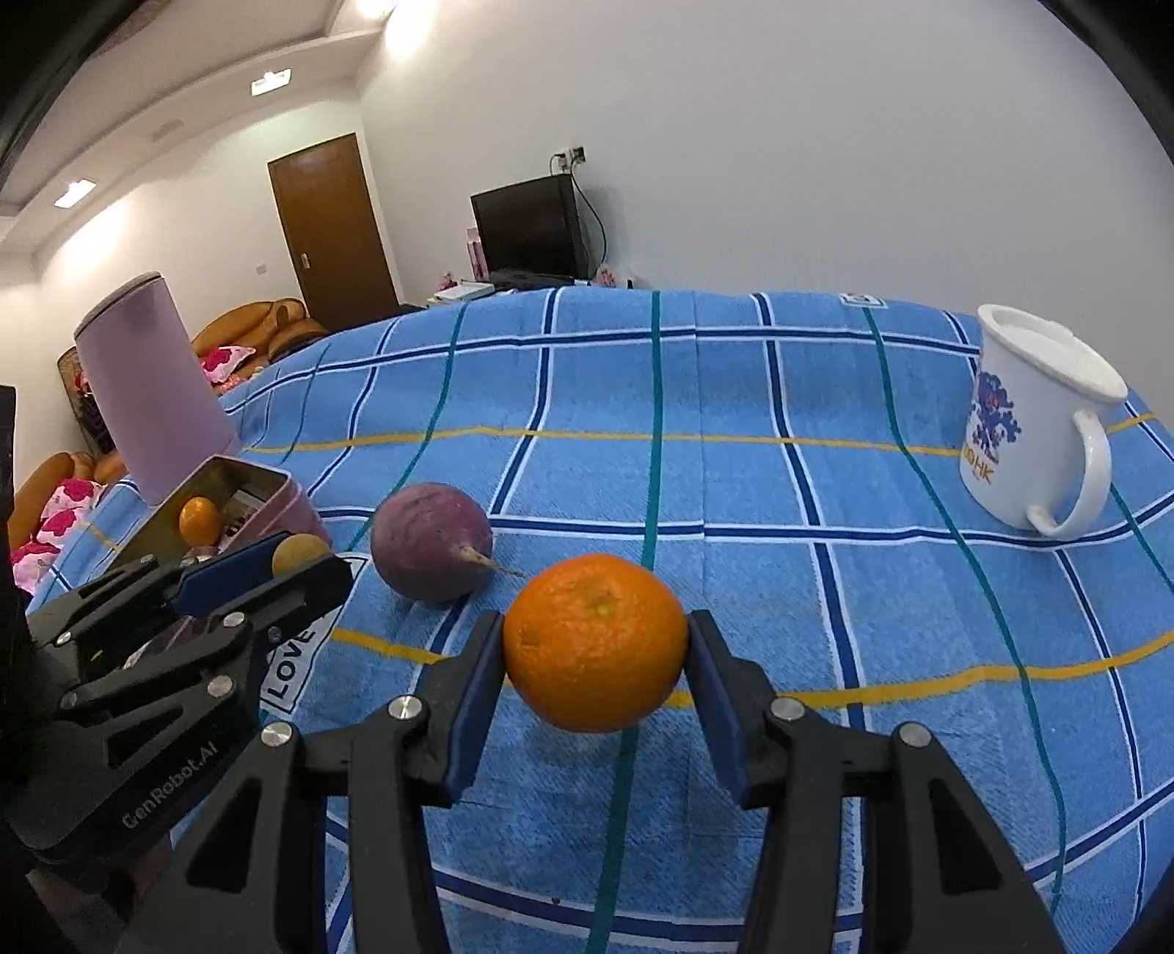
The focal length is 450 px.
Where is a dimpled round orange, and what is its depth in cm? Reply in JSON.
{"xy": [596, 637], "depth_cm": 9.6}
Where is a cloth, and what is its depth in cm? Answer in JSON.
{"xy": [789, 518], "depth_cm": 19.5}
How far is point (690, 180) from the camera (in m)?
1.123
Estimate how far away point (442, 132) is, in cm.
190.4
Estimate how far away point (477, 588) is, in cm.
18.9
